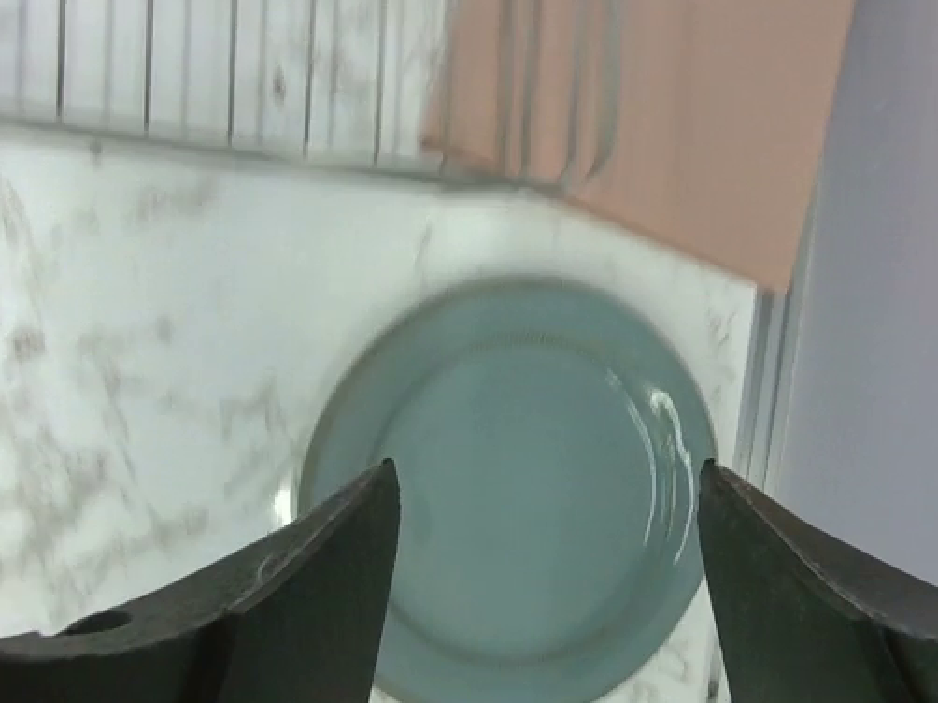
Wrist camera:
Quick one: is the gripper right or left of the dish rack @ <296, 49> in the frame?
right

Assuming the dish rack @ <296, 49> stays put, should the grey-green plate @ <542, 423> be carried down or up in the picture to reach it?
up

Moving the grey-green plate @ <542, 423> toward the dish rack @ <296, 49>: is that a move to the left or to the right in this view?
left

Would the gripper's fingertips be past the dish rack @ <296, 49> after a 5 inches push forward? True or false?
false

